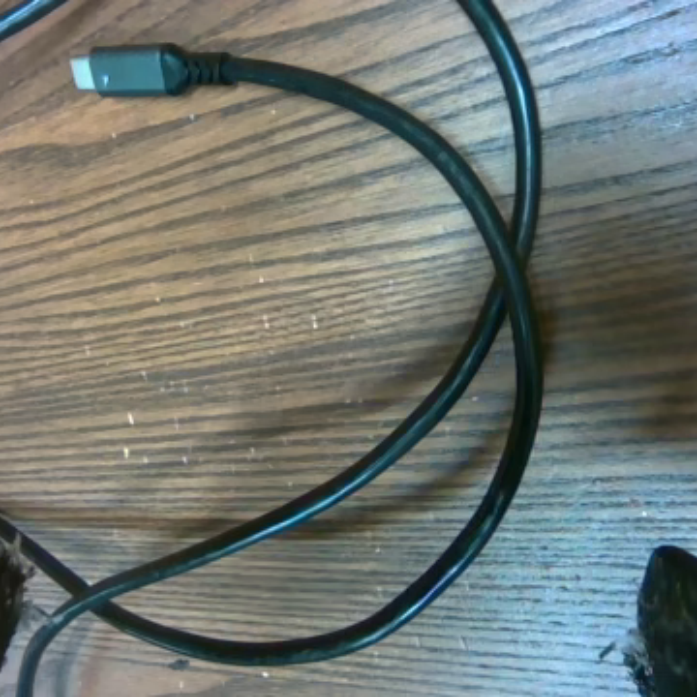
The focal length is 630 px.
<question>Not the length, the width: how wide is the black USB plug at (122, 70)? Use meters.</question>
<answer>About 0.011 m.</answer>
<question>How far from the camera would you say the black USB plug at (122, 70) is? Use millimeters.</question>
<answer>144 mm or so.</answer>
